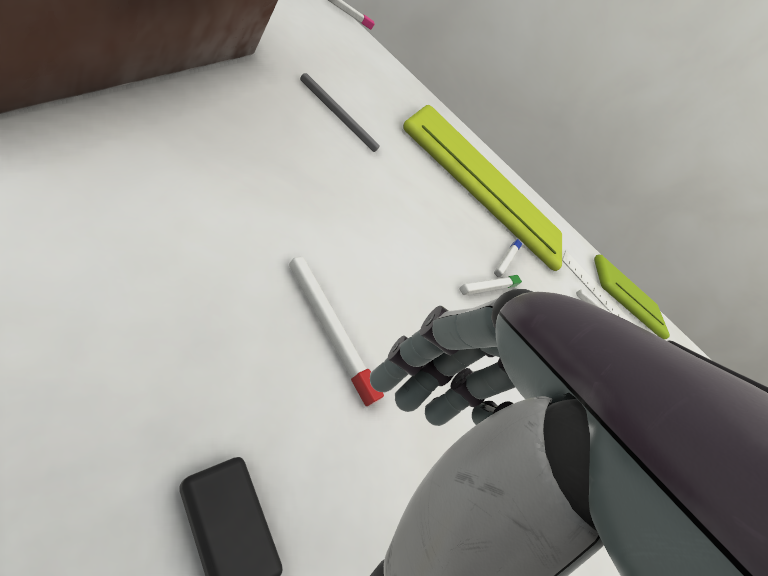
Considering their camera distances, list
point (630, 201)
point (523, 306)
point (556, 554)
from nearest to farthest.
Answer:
point (556, 554) → point (523, 306) → point (630, 201)

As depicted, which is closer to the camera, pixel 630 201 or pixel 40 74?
pixel 40 74

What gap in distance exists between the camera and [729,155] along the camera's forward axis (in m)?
1.230

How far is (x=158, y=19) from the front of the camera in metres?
0.352

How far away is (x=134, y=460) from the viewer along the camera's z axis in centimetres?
22.8

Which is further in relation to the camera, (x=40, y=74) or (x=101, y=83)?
(x=101, y=83)

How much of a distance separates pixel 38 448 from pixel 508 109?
1412mm

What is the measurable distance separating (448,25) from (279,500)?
4.507 feet

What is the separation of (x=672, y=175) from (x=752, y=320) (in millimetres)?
622

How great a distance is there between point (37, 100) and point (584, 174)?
1413mm

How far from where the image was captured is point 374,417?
1.110 ft

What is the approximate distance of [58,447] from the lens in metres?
0.212

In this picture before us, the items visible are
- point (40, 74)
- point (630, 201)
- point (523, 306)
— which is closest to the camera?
point (523, 306)

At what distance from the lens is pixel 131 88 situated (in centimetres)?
38.1

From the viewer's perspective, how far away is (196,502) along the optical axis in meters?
0.222

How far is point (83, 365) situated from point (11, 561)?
0.305 ft

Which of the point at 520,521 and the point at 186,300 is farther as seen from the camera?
the point at 186,300

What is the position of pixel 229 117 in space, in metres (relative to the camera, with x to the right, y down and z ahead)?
(-0.159, -0.176, 0.441)

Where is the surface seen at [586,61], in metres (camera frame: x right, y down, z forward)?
(0.572, -0.640, 1.210)

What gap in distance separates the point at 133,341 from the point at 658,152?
1.476 m

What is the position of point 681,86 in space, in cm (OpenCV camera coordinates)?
(81.8, -55.4, 117.6)

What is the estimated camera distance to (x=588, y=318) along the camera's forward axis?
0.095 m

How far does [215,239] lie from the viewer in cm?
34.3
